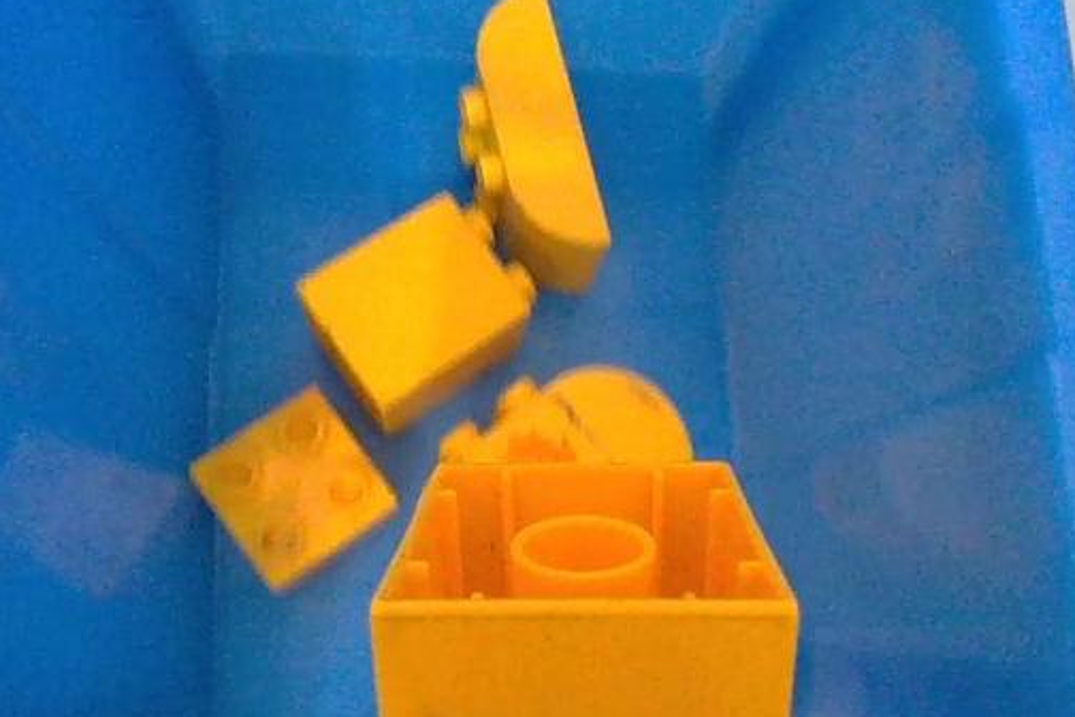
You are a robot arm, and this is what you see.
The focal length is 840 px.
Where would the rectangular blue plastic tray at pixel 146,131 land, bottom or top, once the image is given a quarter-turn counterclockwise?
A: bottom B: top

A

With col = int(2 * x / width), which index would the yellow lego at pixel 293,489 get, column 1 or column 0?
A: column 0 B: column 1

A

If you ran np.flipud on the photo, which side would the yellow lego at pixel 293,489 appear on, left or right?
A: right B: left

B

